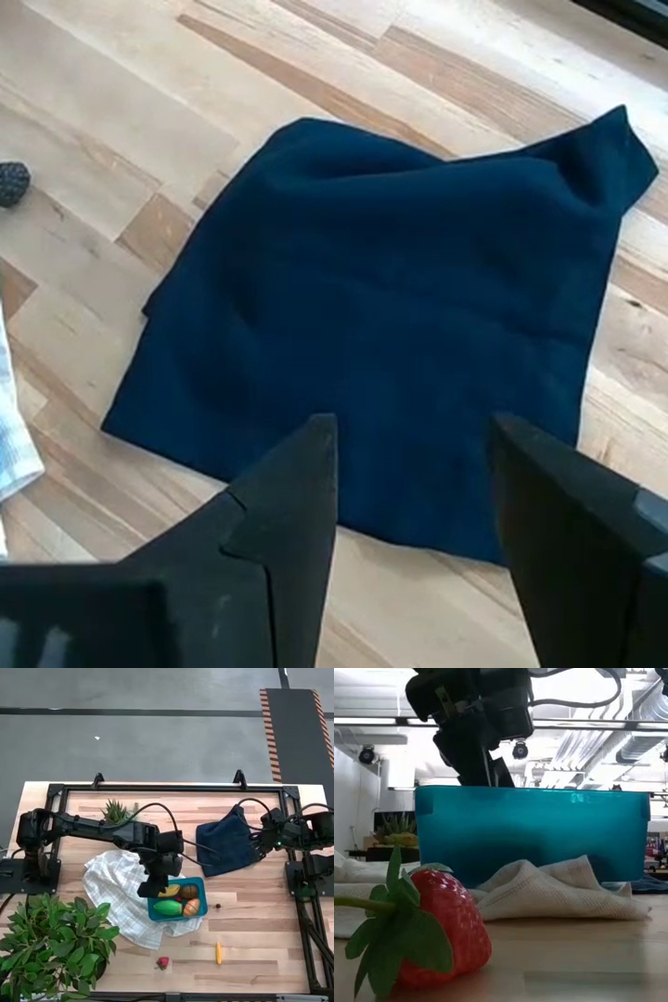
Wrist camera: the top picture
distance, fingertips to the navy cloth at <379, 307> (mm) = 201
